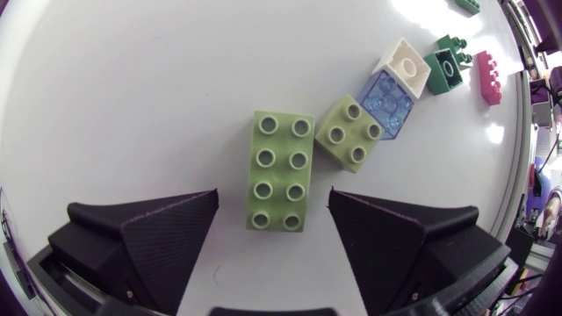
- Range to the small pale green four-stud brick at (349,132)? Give it in mm. Return JSON.
- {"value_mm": 99}
- Actual length of the large pale green eight-stud brick at (280,171), please. Give it in mm. Return JSON.
- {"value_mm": 61}
- Any idea how wide the large pale green eight-stud brick at (280,171) is? Give it in mm. Return JSON.
- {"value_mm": 30}
- How much is the distance from the white tabletop at (132,88) to the large pale green eight-stud brick at (280,171)? Give it in mm. Return JSON.
- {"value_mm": 120}
